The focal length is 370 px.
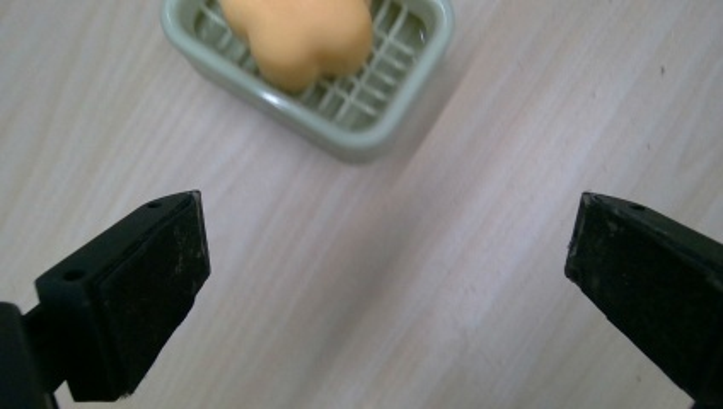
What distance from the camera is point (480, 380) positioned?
18.4cm

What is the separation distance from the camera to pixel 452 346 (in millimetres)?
186

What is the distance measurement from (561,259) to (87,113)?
0.855 ft

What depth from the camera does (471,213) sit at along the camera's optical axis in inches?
7.43

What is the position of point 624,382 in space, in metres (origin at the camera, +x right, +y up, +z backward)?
(0.131, -0.089, -0.183)

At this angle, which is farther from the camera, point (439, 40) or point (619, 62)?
point (619, 62)

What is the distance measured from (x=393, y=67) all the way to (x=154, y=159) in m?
0.133

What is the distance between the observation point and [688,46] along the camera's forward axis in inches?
7.54

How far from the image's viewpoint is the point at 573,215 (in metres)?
0.187

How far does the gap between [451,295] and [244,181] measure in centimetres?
12.1

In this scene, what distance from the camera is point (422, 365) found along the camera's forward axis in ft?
0.609

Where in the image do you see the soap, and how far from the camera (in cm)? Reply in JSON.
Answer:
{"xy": [299, 33], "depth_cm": 14.0}

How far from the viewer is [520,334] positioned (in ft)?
0.608

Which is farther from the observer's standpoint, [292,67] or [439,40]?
[439,40]

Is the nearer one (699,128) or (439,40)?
(439,40)

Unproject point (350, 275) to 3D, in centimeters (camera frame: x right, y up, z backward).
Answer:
(-0.6, -3.6, -18.9)

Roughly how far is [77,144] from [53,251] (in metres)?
0.058

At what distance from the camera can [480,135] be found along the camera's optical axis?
0.191 metres
